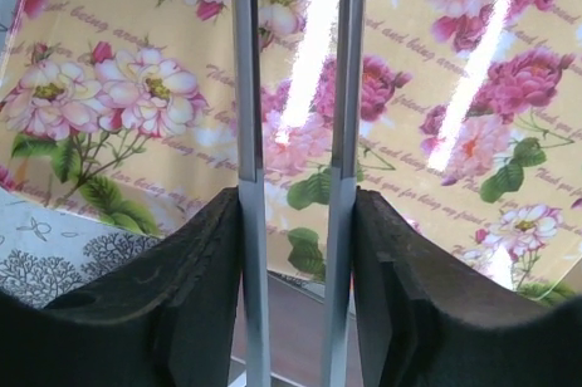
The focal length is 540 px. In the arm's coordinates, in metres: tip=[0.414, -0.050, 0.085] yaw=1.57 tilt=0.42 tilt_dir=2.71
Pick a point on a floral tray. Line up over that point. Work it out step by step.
Floral tray: at (578, 72)
Going straight down, the gripper lands at: (271, 102)
Offset right in the picture ≈ 0.128 m
Offset up in the picture ≈ 0.005 m
Picture right, in the arm's axes = (cos(yaw), sin(yaw)) = (cos(1.57), sin(1.57)) = (0.001, 1.000)
Picture up, in the arm's axes = (-sin(yaw), cos(yaw)) = (-1.000, 0.001)
Move = offset right * picture right + offset up * picture up = 0.128 * (0.001, 1.000) + 0.005 * (-1.000, 0.001) = (-0.005, 0.128) m
New position = tip + move = (0.414, -0.050) + (-0.005, 0.128) = (0.409, 0.078) m
Length of the move = sqrt((-0.005)^2 + 0.128^2) = 0.128 m
Lined up before the move (within 0.02 m)? 0.128 >= 0.02, so no
